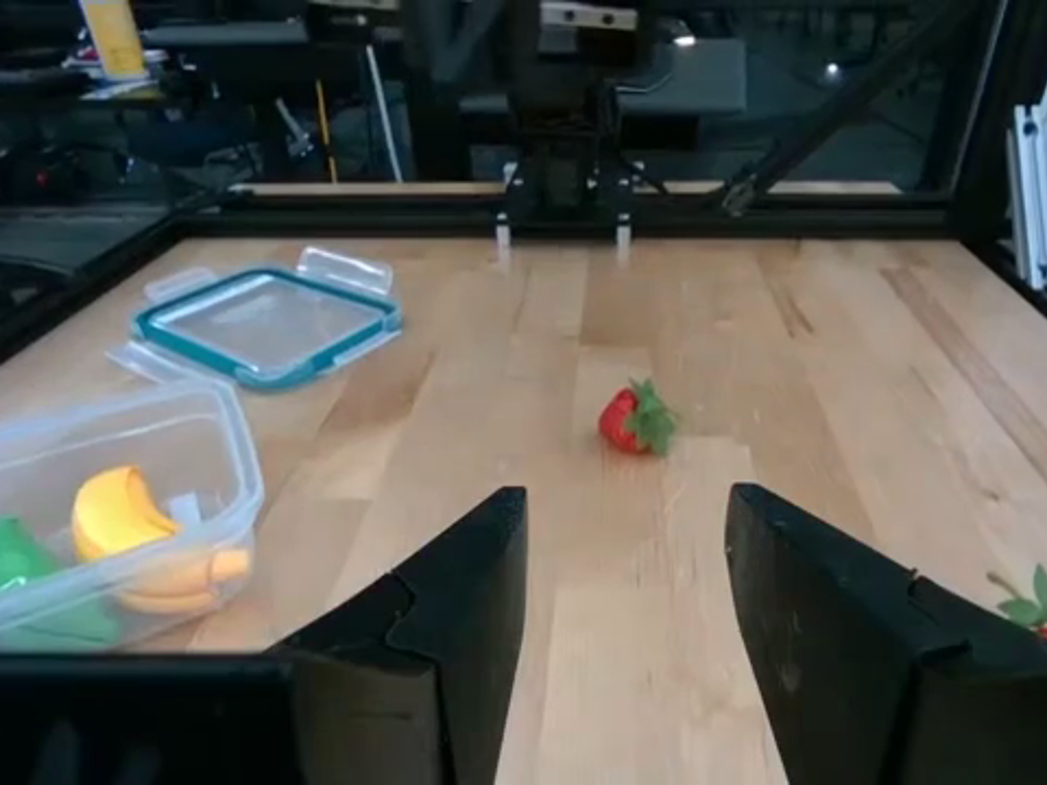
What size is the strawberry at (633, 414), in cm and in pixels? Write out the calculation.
Real span ≈ 3.7 cm
Endpoints: (615, 396), (666, 447)
Span in pixels = √((666 − 615)² + (447 − 396)²) = 72 px
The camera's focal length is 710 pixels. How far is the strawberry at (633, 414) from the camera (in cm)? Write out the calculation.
Depth = focal length × real span / span in pixels = 710 × 3.7 / 72 = 36.5 cm
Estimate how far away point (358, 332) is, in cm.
46.5
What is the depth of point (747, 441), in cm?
37.8
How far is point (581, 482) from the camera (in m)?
0.352
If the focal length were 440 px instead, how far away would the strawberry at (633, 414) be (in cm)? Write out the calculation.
Depth = focal length × real span / span in pixels = 440 × 3.7 / 72 = 22.6 cm
